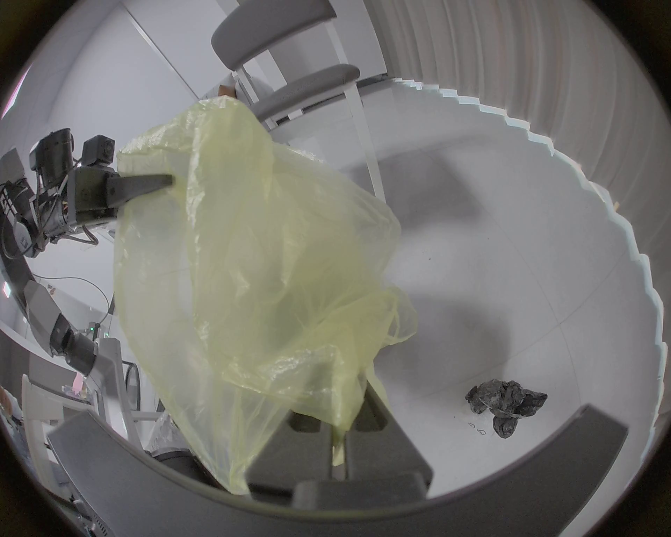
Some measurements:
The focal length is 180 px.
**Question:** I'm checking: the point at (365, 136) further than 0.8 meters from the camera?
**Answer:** No

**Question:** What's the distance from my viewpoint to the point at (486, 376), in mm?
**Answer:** 294 millimeters

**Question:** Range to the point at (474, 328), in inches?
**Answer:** 13.9 inches

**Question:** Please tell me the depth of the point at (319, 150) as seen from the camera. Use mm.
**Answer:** 1000 millimeters

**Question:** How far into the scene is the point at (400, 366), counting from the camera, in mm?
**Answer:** 381 millimeters

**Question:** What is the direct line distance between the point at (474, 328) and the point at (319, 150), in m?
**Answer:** 1.168 meters

